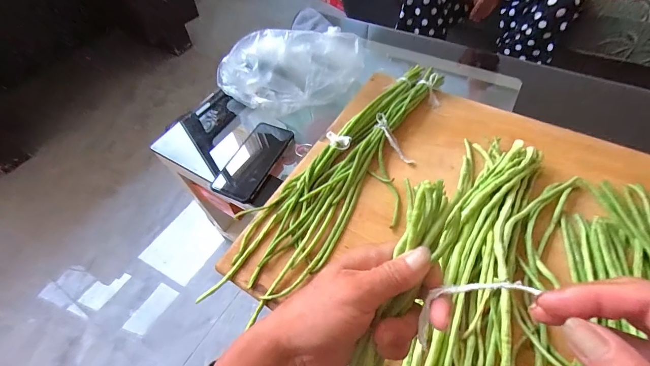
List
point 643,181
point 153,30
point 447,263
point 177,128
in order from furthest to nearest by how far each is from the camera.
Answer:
1. point 153,30
2. point 177,128
3. point 643,181
4. point 447,263

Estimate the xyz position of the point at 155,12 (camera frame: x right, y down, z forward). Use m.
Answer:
(-0.798, -0.803, 1.414)

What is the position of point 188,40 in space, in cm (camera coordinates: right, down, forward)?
(-70.2, -73.1, 154.6)

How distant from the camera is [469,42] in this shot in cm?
105.4

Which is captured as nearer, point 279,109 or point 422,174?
point 422,174

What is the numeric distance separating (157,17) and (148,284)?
1.246 m

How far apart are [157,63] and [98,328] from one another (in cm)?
119.6

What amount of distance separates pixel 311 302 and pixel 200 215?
2.872 feet

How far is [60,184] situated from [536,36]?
1662 mm

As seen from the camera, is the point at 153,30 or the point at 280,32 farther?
the point at 153,30

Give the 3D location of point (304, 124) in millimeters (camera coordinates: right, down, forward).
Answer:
(-58, -166, 848)

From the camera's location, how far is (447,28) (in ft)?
3.374

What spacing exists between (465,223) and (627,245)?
0.201 m

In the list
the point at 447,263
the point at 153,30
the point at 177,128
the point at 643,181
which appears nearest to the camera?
the point at 447,263

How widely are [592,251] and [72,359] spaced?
1.145m

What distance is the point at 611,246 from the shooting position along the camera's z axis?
1.249 feet

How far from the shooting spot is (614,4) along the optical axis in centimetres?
83.3

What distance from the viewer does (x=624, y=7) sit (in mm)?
820

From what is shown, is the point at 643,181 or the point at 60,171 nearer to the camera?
the point at 643,181

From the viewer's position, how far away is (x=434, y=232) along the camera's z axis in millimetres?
247

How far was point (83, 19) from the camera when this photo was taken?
4.052 ft

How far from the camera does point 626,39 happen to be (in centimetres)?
81.5

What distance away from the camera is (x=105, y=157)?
4.033ft
